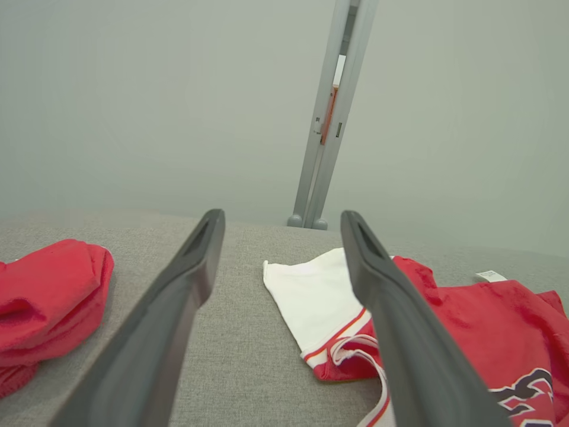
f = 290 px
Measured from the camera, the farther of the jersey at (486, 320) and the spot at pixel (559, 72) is the spot at pixel (559, 72).
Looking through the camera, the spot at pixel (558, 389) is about 26 cm away.
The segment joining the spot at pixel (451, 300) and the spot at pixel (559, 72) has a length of 73 cm.
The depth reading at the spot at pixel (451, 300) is 34 cm.
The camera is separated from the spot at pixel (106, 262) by 27 cm.
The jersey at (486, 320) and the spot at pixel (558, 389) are 8 cm apart.
